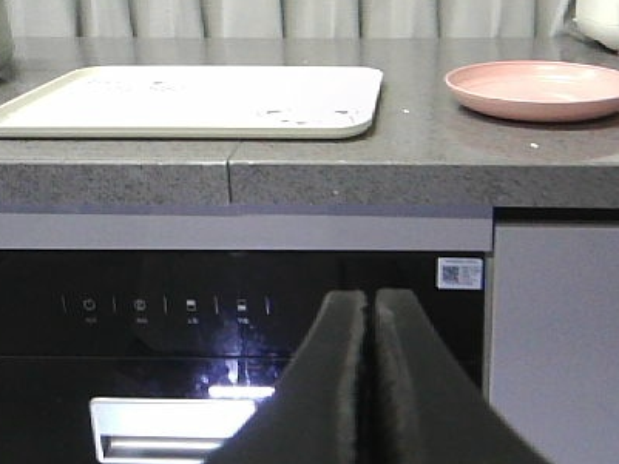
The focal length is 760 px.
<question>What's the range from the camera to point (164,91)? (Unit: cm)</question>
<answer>87.5</answer>
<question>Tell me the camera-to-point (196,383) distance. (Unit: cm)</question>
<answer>79.8</answer>
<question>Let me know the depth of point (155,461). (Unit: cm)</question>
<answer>84.5</answer>
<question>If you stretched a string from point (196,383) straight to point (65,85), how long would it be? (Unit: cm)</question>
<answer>38.1</answer>
